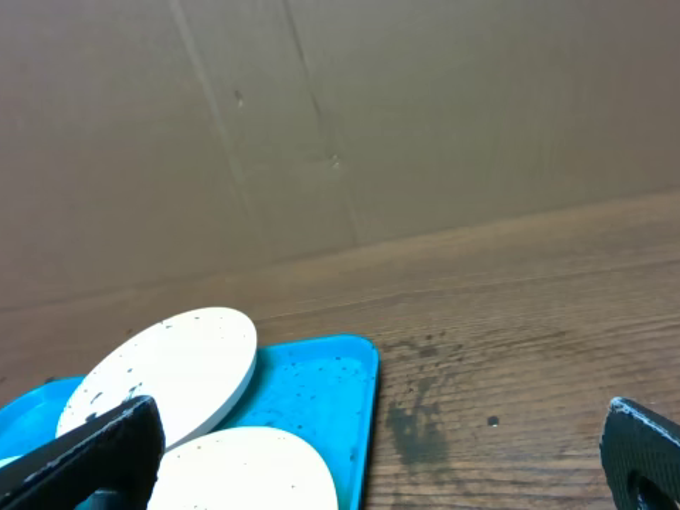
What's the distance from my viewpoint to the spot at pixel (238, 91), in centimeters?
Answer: Maybe 58.7 cm.
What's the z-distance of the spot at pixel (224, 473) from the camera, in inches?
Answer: It's roughly 13.2 in from the lens.
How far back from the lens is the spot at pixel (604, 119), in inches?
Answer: 19.4 in from the camera.
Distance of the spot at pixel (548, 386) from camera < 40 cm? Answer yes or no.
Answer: yes
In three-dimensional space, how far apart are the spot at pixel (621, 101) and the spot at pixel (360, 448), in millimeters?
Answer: About 456 mm, straight-line.
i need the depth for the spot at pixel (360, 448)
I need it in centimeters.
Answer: Somewhere near 31.0 cm.
